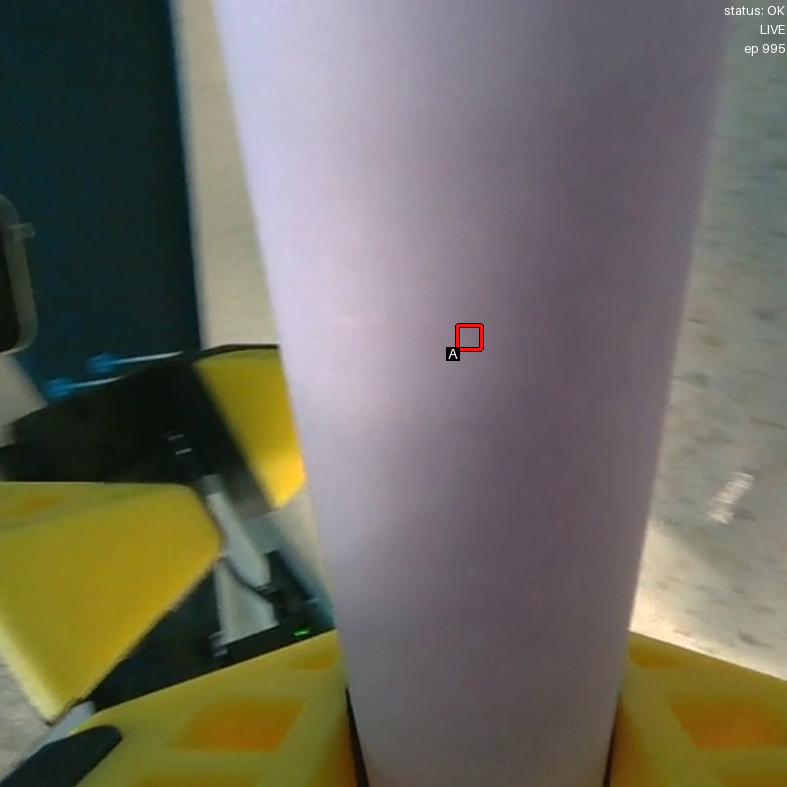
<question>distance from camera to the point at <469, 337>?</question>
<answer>4.4 centimeters</answer>
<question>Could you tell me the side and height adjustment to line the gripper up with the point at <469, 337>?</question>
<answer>Left: 0.1 centimeters / up: 5.7 centimeters</answer>
